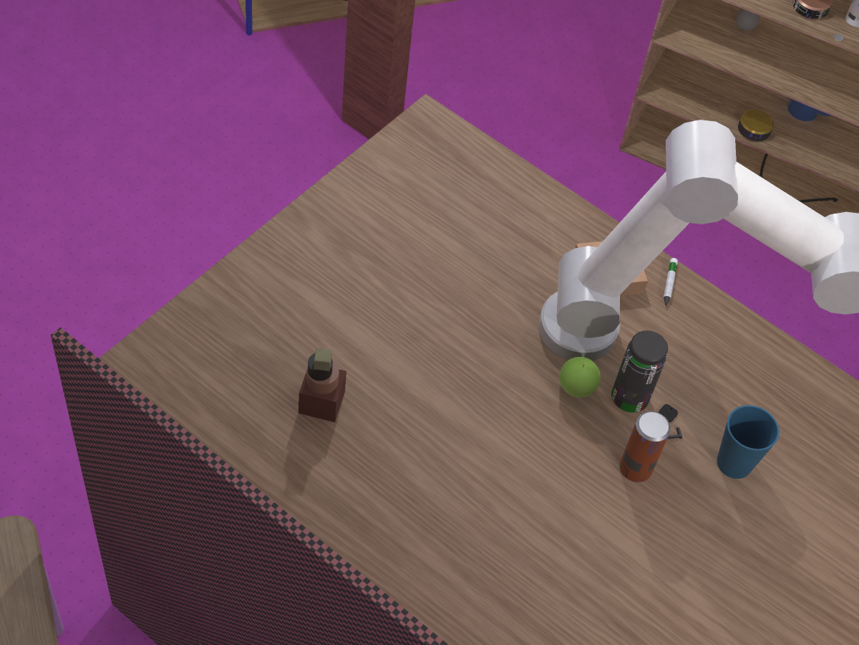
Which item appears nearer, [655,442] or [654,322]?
[655,442]

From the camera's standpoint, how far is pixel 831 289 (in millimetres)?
2023

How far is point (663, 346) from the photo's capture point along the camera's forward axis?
218.3 centimetres

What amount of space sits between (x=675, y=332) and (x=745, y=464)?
299mm

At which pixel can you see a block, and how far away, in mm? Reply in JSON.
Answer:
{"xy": [322, 359], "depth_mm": 2136}

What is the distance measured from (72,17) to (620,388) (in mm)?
2301

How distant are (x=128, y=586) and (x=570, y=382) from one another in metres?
1.034

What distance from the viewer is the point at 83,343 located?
328.4 centimetres

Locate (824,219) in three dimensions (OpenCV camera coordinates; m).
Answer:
(0.570, -0.148, 2.033)

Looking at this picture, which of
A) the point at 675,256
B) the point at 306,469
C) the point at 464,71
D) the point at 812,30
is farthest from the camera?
the point at 464,71

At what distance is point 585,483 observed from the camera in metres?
2.207

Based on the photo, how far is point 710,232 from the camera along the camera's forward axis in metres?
3.652

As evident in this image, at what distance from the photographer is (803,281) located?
358.5cm

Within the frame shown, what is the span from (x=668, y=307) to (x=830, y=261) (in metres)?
0.443

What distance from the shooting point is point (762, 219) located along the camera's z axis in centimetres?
201.2

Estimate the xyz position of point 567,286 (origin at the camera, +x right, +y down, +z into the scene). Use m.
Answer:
(0.221, -0.058, 2.255)

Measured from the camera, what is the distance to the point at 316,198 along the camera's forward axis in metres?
2.493

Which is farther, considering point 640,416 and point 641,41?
point 641,41

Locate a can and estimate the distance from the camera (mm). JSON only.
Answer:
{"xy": [644, 446], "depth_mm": 2127}
